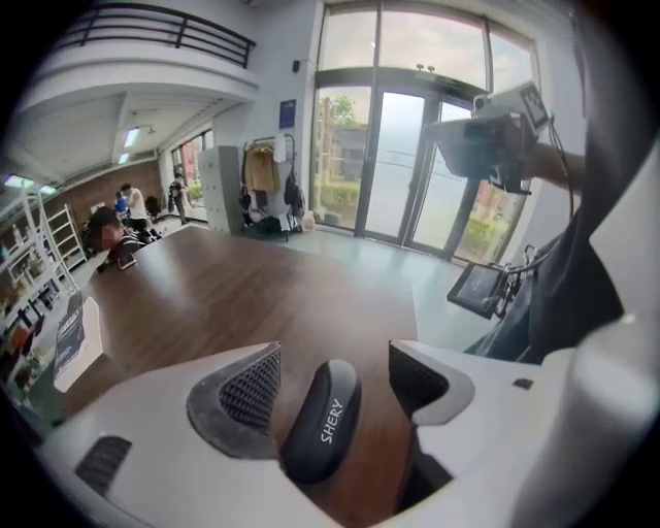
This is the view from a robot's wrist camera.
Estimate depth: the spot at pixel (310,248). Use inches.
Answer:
Estimated at 90.6 inches.
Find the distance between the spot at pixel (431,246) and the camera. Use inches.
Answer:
Its depth is about 91.5 inches.
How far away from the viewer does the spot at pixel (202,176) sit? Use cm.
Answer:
Somewhere near 238.2 centimeters.
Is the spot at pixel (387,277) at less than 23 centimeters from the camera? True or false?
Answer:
False
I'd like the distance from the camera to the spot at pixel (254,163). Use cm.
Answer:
198.6 centimeters from the camera.
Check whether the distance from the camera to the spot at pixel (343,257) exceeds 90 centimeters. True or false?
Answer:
True
